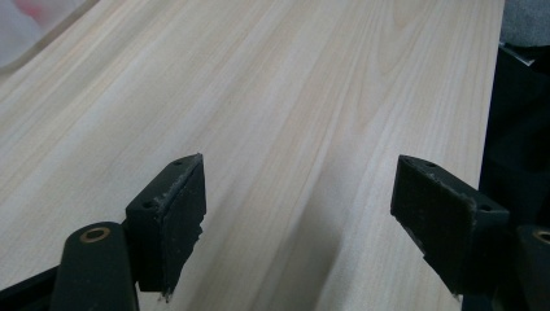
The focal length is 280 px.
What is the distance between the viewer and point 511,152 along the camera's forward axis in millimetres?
230

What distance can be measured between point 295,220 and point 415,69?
0.121 meters

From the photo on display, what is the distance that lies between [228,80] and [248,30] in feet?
0.121

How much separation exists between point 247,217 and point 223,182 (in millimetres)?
19

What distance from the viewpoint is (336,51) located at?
0.165m

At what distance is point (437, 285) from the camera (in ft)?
0.408

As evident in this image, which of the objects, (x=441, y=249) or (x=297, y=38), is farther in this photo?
(x=297, y=38)

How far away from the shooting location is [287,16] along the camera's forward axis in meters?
0.169

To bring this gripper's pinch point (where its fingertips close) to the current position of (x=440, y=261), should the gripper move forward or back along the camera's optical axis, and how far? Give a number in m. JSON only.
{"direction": "back", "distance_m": 0.046}

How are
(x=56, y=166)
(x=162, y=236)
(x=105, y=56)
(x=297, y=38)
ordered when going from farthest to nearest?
(x=297, y=38) > (x=105, y=56) > (x=56, y=166) > (x=162, y=236)

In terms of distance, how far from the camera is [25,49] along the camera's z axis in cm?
12.7

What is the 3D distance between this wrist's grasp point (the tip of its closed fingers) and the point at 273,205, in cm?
2.2

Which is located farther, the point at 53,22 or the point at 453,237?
the point at 53,22

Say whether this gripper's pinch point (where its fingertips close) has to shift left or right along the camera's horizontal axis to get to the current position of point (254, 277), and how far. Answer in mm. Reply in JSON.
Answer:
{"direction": "left", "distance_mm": 18}

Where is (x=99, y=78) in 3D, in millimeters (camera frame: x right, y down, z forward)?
(-85, -37, 135)

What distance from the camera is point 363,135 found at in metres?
0.147

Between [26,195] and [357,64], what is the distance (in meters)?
0.171

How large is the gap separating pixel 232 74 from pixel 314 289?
110 millimetres

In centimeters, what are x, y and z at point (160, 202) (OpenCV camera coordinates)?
(-2.6, 1.1, 6.4)

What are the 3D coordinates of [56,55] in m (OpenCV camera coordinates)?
(-0.106, -0.049, 0.135)

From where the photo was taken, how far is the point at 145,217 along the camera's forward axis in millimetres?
60

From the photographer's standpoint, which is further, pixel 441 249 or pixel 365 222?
pixel 365 222

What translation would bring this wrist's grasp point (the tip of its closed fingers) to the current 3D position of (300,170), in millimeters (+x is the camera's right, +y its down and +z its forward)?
(2, 0, 21)

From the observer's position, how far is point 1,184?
0.111 meters

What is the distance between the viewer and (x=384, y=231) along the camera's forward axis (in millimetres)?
130

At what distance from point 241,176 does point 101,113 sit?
7.1 centimetres

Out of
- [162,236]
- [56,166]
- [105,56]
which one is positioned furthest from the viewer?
[105,56]
